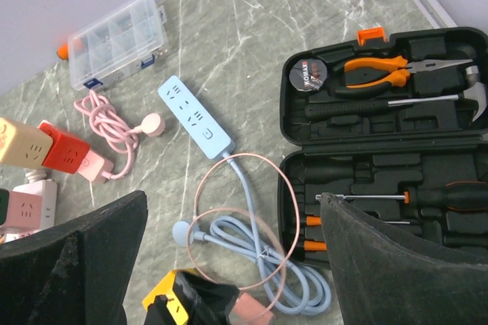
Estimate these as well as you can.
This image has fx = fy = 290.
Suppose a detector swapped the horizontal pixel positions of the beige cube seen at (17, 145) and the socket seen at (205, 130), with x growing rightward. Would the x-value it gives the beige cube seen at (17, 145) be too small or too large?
too large

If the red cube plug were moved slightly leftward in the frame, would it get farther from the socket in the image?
yes

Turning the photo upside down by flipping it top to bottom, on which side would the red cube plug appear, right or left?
left

